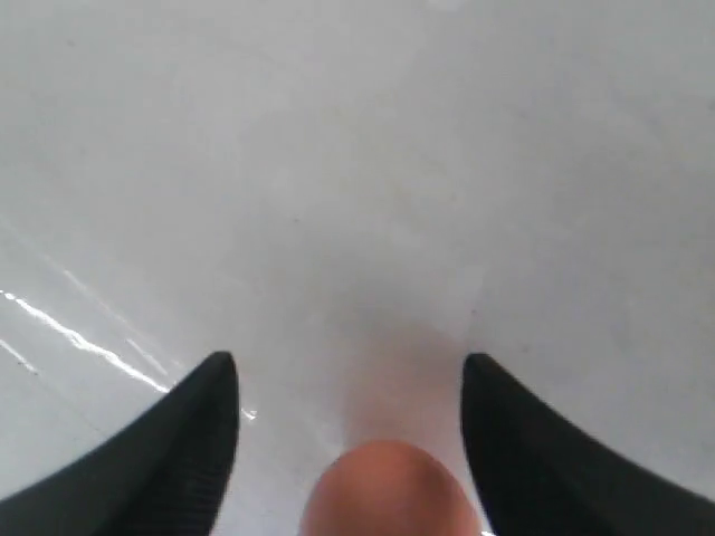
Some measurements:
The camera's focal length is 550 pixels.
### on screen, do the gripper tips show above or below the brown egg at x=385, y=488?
Above.

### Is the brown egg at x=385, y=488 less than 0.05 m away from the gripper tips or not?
Yes.

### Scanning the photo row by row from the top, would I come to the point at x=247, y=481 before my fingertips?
No.

